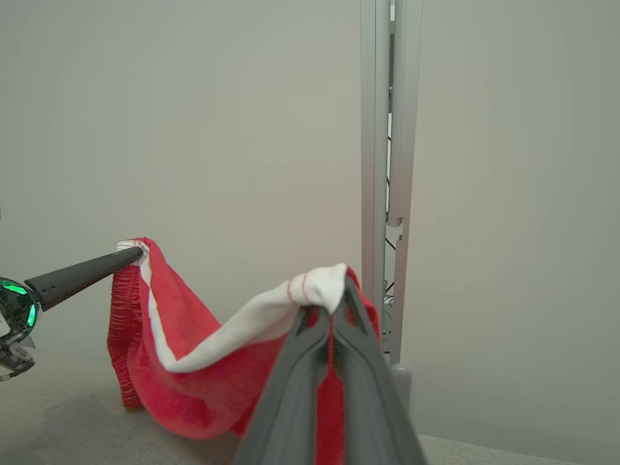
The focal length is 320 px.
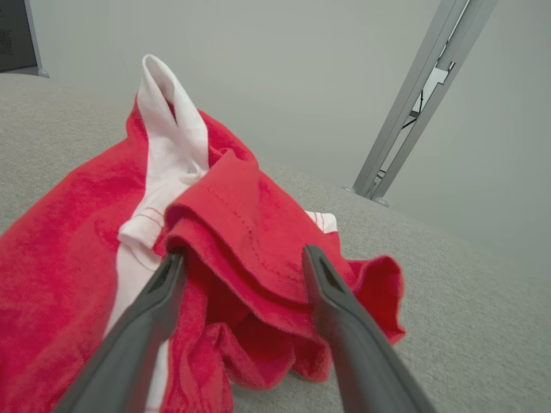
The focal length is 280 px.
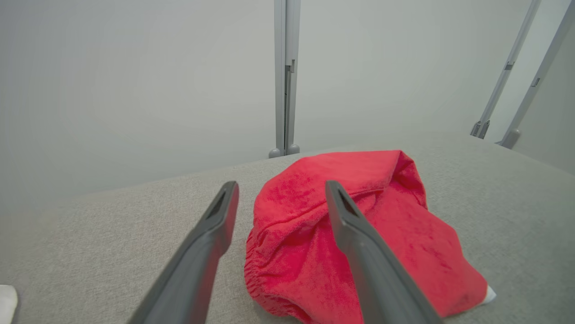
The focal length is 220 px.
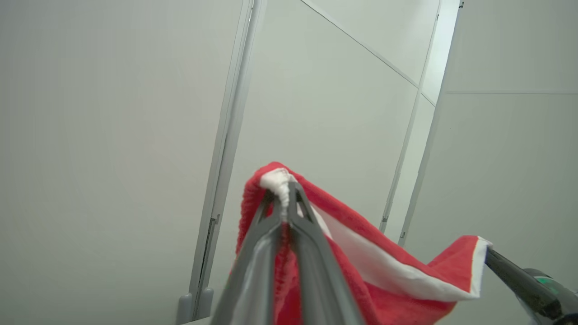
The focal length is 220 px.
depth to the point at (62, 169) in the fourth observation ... 450 millimeters
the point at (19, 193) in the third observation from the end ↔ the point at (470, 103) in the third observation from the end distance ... 615 millimeters
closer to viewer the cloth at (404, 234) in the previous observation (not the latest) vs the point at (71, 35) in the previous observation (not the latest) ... the cloth at (404, 234) in the previous observation (not the latest)
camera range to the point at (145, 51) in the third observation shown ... 470 millimeters
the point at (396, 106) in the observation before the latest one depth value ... 820 millimeters
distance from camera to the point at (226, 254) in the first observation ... 578 millimeters
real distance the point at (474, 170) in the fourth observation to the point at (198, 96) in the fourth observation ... 1220 millimeters
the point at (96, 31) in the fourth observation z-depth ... 436 millimeters
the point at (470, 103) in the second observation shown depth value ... 506 millimeters
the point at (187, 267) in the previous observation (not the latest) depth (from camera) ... 63 millimeters
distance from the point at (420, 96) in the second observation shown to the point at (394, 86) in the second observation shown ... 48 millimeters
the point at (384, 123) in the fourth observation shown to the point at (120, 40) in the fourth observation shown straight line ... 1096 millimeters
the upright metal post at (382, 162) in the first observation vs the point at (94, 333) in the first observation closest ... the upright metal post at (382, 162) in the first observation
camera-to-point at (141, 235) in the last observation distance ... 571 millimeters
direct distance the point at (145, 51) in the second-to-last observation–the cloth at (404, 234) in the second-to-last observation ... 593 millimeters
